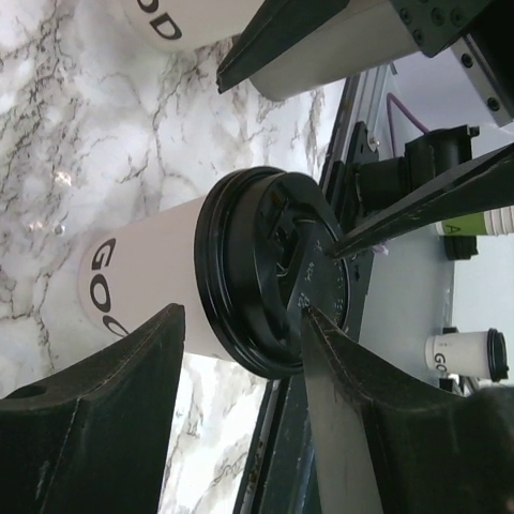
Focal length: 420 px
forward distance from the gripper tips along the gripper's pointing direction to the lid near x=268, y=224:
0.031 meters.
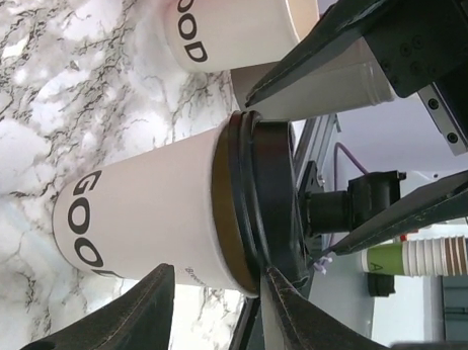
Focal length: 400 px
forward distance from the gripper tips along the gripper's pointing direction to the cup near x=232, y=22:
0.227 meters.
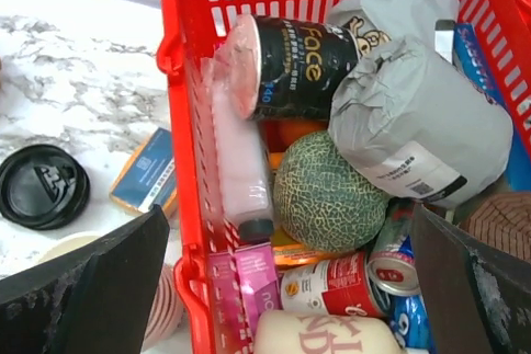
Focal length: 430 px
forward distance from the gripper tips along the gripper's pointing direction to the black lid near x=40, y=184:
0.215 meters.
